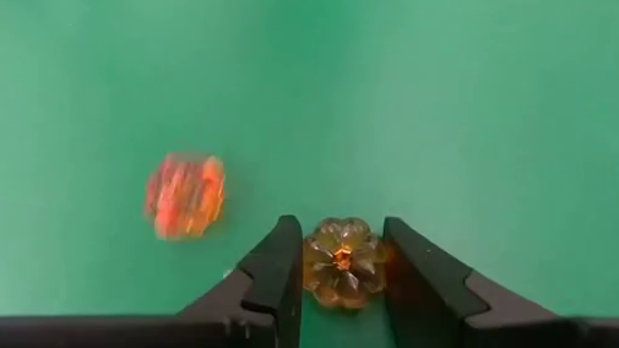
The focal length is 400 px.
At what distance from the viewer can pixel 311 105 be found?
13.9 centimetres

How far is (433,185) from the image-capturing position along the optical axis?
0.120 meters

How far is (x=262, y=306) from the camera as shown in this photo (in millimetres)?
61

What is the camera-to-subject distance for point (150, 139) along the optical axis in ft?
0.468

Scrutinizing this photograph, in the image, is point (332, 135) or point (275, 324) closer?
point (275, 324)

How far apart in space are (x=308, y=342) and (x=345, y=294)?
1.6cm

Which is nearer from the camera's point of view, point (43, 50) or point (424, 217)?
point (424, 217)

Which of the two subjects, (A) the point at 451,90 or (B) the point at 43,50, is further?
(B) the point at 43,50

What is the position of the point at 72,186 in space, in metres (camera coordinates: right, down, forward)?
(-0.083, 0.005, 0.139)

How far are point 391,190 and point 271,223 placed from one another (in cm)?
3.8

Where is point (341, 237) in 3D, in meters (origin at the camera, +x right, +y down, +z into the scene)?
(0.009, 0.018, 0.112)

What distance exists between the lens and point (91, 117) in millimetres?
151

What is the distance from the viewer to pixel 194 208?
0.122 meters

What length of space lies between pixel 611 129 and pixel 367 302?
9.1 centimetres

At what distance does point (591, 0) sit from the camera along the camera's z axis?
0.461ft

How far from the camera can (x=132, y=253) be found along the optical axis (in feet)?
0.411

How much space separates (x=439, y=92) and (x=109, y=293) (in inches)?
4.85
